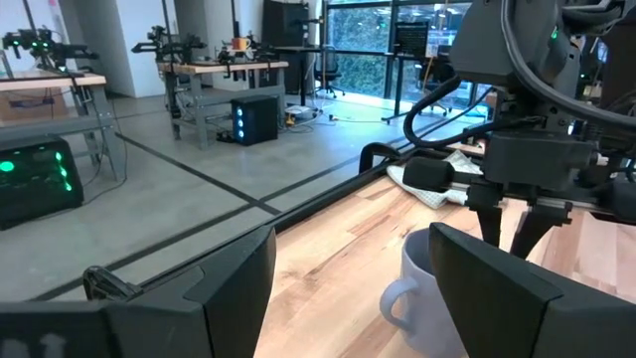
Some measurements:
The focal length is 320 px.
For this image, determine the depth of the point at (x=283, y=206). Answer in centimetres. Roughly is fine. approximately 227 cm
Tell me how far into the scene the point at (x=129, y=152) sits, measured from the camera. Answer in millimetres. approximately 3200 mm
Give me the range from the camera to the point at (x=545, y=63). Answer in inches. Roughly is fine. approximately 8 in
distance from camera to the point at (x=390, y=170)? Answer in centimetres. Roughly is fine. approximately 71 cm
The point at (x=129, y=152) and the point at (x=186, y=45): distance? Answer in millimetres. approximately 1204 mm
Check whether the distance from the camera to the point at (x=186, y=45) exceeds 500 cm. no
